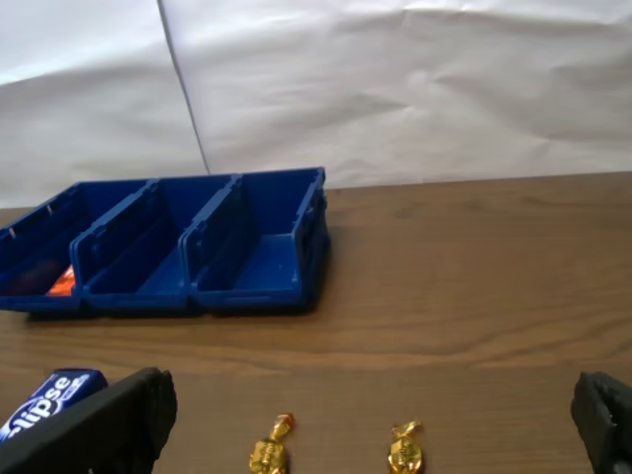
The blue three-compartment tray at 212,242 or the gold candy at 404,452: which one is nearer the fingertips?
The gold candy

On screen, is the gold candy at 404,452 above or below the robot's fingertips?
Below

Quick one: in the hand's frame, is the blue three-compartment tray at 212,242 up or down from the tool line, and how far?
115 mm down

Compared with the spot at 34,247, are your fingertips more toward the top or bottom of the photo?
Bottom

